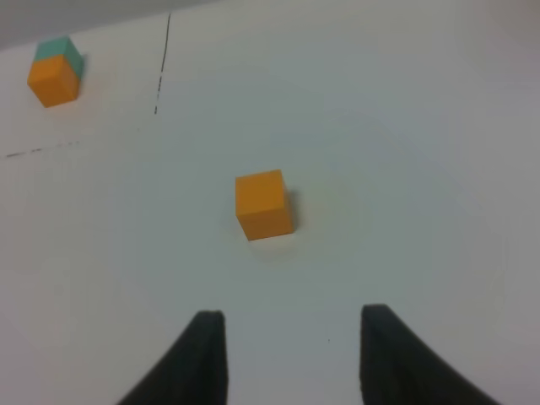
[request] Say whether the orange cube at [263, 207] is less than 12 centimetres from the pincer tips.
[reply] No
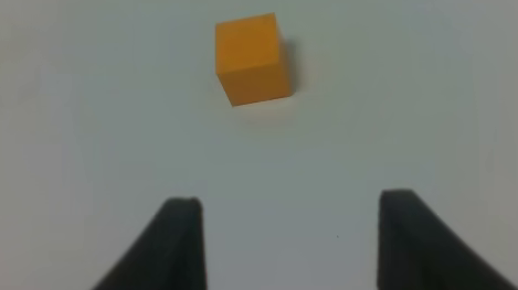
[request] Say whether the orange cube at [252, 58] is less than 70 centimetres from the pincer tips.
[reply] Yes
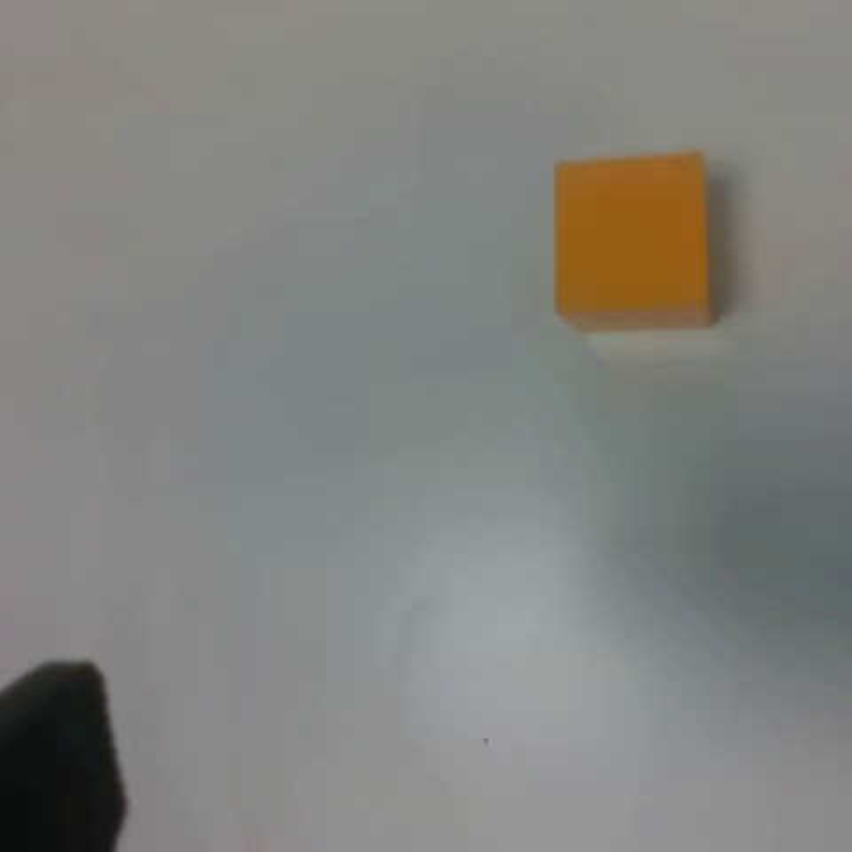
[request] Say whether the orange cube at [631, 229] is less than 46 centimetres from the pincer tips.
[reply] Yes
